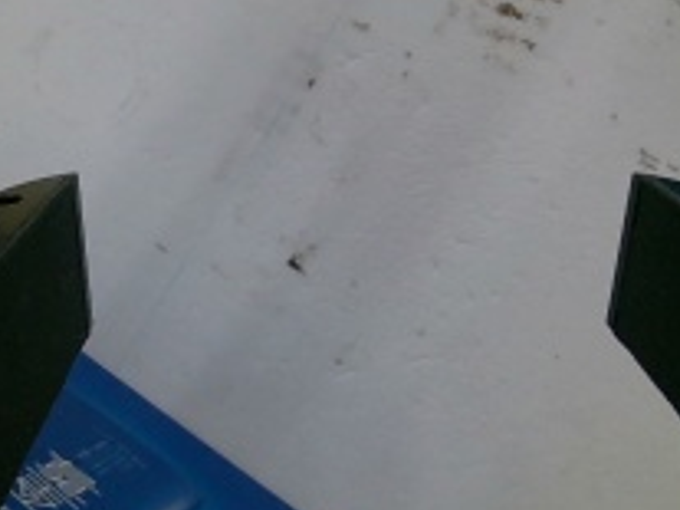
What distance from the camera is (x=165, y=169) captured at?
0.972ft

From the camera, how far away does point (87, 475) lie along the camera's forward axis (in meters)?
0.210

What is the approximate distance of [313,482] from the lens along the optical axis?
286 mm

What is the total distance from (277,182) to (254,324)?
0.192ft

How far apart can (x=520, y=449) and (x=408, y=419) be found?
4.3cm

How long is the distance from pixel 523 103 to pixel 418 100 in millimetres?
42

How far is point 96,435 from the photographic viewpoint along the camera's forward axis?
23.4 cm

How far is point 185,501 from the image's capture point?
9.10 inches

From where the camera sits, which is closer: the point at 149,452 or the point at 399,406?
the point at 149,452

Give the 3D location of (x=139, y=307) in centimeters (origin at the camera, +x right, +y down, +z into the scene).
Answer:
(-8.4, 2.2, 29.5)

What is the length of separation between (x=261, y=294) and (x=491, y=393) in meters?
0.097

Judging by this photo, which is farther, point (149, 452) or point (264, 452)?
point (264, 452)

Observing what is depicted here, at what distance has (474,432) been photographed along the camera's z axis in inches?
11.15

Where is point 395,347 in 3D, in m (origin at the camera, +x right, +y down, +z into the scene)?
(0.021, 0.036, 0.287)

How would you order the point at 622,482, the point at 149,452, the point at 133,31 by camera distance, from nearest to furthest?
the point at 149,452
the point at 622,482
the point at 133,31

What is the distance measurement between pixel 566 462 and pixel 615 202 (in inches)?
3.96

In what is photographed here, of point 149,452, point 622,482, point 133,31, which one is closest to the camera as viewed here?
point 149,452

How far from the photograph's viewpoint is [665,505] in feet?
0.911

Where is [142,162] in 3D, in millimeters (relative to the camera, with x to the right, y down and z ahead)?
(-85, -39, 297)

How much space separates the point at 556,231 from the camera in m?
0.284

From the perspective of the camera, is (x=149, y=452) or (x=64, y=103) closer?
(x=149, y=452)

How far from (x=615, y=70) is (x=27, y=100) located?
249mm

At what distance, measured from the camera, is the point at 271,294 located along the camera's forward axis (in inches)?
11.45
